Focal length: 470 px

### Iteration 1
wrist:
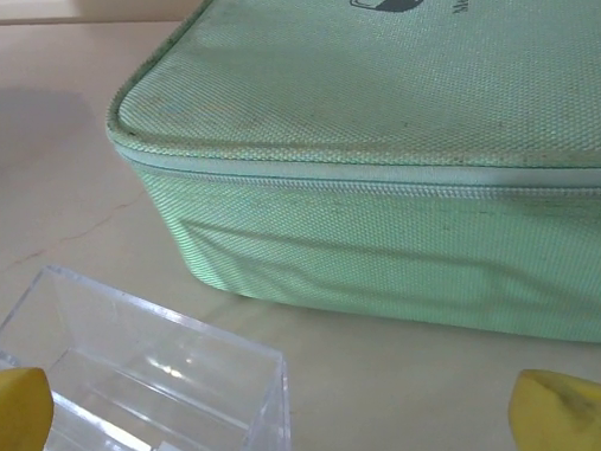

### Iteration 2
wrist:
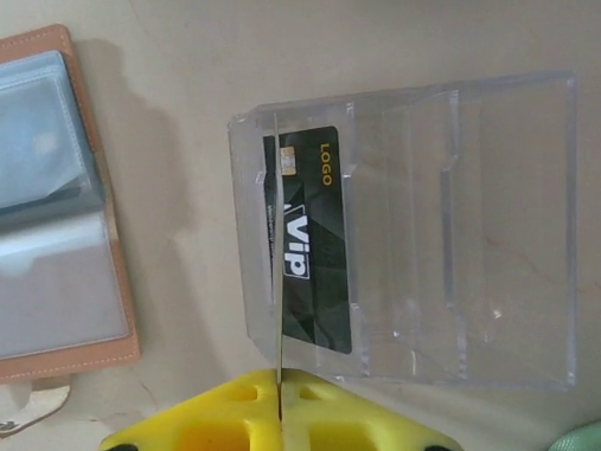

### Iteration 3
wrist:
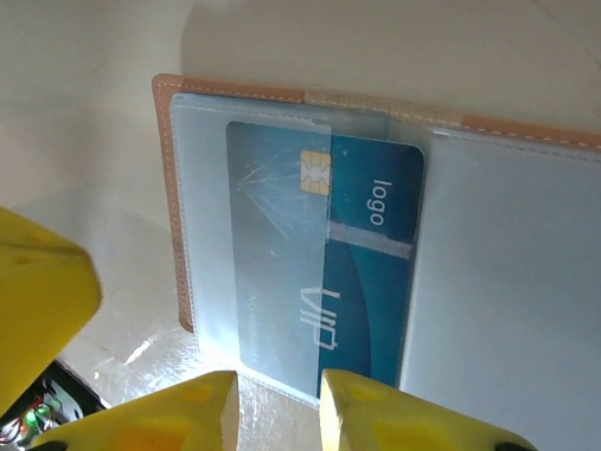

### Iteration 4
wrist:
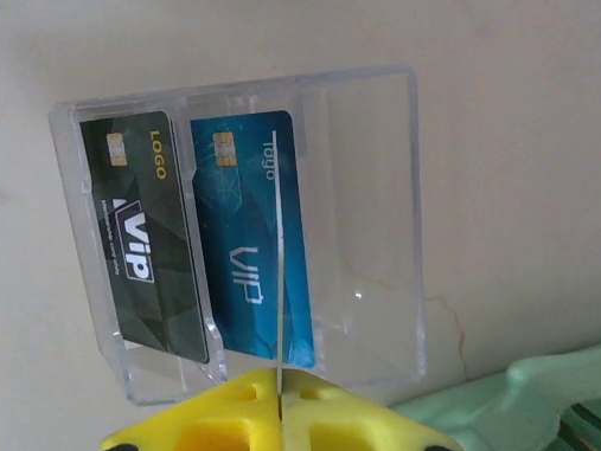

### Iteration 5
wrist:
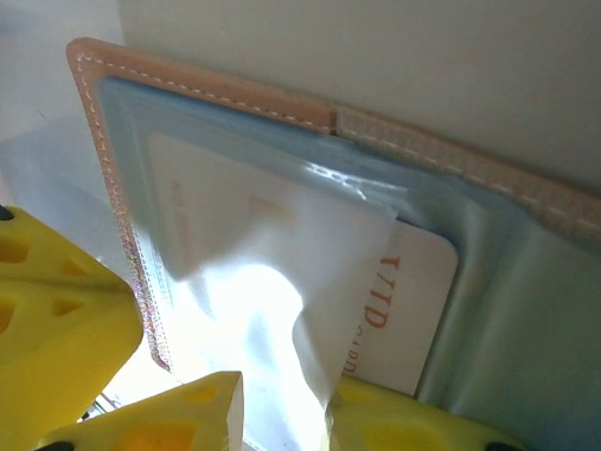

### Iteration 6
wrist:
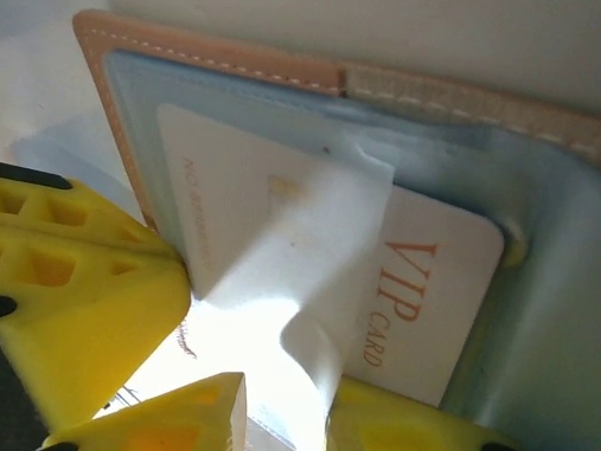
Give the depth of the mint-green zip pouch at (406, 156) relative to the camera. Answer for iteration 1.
about 13.8 centimeters
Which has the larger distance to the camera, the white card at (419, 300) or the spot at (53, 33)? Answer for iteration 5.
the spot at (53, 33)
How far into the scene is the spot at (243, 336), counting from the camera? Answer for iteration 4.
about 16.4 centimeters
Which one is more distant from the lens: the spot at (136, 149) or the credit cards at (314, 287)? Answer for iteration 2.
the spot at (136, 149)
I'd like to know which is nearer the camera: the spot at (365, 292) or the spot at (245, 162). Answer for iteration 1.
the spot at (245, 162)
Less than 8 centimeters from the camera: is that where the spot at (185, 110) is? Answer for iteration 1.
nope
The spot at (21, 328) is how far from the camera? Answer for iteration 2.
about 21.6 centimeters
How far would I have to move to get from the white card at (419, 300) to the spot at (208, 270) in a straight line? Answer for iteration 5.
about 4.9 centimeters
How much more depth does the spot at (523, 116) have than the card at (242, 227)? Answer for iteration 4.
about 5.9 centimeters
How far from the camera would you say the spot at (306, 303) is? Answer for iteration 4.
about 15.0 centimeters
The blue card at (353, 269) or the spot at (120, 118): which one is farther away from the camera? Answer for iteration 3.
the spot at (120, 118)
